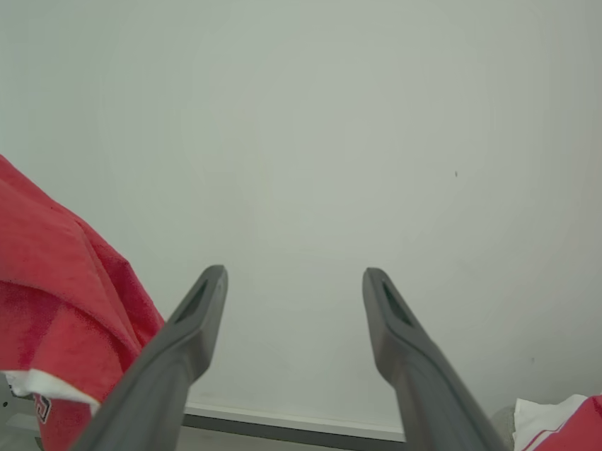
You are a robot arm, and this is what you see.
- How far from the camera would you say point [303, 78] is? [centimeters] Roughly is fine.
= 61
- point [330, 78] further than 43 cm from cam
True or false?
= True.
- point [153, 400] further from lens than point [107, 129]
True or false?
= False.
